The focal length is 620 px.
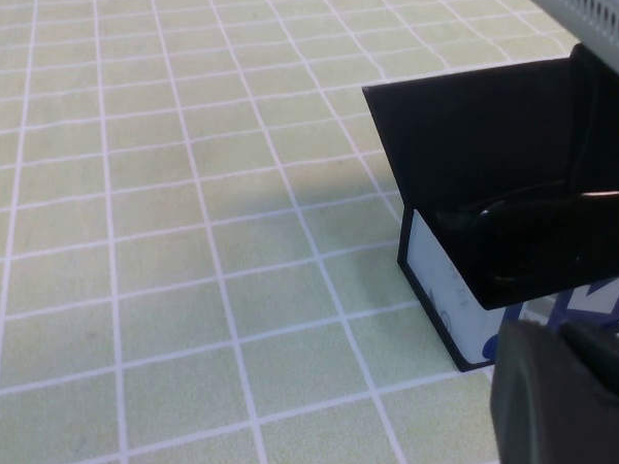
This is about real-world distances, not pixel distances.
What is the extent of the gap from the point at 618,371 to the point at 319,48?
41.9cm

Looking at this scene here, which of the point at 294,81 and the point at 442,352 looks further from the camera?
the point at 294,81

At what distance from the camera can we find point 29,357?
0.859 feet

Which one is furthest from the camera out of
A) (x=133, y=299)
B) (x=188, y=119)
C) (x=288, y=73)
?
(x=288, y=73)

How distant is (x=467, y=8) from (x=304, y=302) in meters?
0.361

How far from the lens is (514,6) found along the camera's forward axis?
0.541m

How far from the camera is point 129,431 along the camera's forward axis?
0.237 meters

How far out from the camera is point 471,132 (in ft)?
0.839

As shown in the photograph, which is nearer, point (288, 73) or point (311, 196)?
point (311, 196)

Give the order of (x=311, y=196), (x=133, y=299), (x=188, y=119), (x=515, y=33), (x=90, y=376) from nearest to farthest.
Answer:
(x=90, y=376) < (x=133, y=299) < (x=311, y=196) < (x=188, y=119) < (x=515, y=33)

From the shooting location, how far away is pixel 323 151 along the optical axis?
14.78 inches

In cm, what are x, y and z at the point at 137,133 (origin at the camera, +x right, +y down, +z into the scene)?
(-10.6, -6.1, 38.6)

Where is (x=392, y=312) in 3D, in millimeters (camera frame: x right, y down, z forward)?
(38, 37, 281)

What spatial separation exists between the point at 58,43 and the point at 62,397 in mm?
321

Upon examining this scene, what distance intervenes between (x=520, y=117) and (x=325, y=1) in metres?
0.333

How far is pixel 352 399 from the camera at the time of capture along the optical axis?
9.75 inches

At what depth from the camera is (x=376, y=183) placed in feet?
1.159

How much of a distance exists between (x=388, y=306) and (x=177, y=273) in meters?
0.101

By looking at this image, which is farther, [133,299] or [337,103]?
[337,103]

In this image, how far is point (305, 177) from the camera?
355mm

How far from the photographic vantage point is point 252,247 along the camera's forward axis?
312mm

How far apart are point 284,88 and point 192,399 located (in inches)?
9.79

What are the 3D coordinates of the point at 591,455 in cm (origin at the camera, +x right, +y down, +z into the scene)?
(3.0, 2.4, 6.6)
